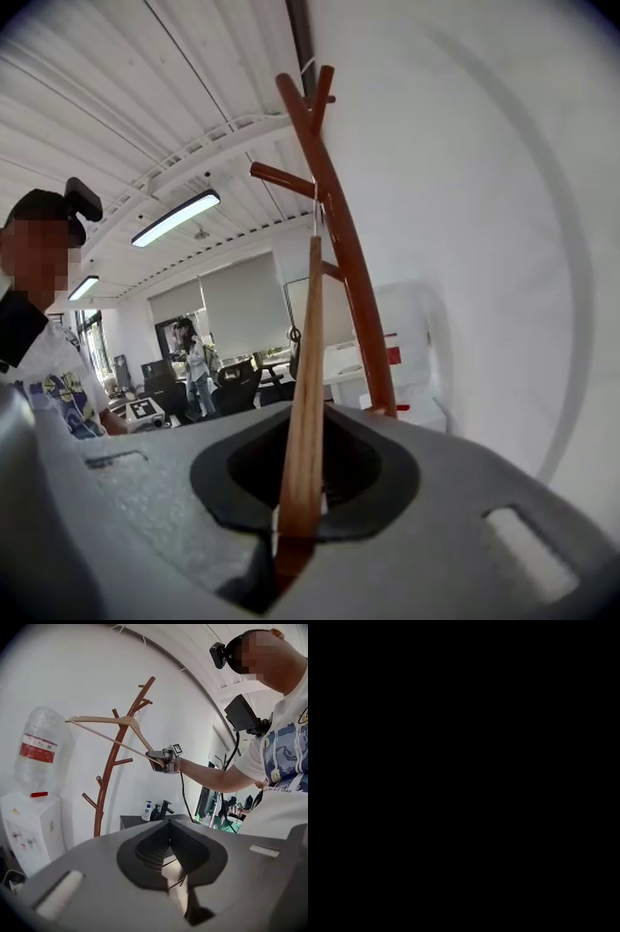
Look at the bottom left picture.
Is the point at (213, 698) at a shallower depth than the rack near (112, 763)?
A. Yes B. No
B
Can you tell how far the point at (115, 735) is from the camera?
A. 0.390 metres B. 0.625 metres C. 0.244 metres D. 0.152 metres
B
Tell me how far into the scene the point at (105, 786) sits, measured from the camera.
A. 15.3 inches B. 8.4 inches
A
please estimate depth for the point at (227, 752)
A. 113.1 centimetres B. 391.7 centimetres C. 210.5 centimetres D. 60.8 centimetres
C
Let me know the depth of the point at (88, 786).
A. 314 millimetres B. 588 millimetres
B
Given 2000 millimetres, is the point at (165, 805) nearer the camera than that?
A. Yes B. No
A
